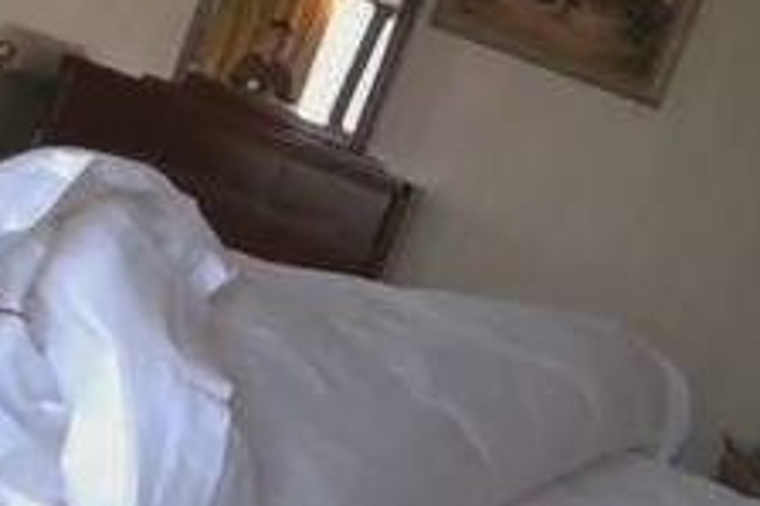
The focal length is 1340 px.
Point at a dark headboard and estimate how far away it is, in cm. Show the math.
Position in the image: (296, 198)
Opposite edges: (61, 82), (392, 248)
Apparent span = sqrt((392 - 61)**2 + (248 - 82)**2) = 370 px
Physical span ~ 114.3 cm
Depth = focal length * physical span / apparent span = 1340 * 114.3 / 370 = 414.0 cm
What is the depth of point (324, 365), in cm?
133.5
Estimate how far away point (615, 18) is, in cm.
431.3
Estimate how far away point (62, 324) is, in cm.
101.6
